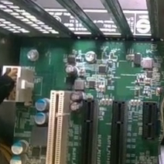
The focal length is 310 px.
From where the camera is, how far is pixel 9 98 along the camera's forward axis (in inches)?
8.09

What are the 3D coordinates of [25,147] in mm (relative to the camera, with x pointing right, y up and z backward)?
(-38, -45, -223)

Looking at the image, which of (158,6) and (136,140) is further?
(136,140)

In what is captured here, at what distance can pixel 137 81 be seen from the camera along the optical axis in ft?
0.69

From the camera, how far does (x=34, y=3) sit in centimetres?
15.0

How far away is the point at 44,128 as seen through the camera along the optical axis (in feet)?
0.72

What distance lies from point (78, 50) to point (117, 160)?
0.267ft

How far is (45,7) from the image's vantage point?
15.7 centimetres

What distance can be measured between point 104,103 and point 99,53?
0.04m

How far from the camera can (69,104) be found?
0.701 feet

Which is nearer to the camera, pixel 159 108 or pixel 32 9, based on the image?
pixel 32 9

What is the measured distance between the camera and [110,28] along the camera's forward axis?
0.19 m

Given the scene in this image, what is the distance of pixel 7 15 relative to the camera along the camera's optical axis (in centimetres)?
17.5

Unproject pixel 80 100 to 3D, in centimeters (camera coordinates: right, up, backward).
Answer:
(-0.1, -1.2, -21.4)

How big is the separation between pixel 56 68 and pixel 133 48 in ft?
0.18

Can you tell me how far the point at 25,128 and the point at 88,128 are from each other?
1.79 inches

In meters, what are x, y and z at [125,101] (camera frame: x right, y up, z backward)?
(0.030, -0.013, -0.207)

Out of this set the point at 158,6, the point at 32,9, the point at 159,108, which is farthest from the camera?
the point at 159,108

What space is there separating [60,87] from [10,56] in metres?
0.04

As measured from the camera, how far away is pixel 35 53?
0.23m

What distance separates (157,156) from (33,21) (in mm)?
118

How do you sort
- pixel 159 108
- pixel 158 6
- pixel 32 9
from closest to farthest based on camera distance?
pixel 158 6 → pixel 32 9 → pixel 159 108

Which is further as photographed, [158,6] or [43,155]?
[43,155]
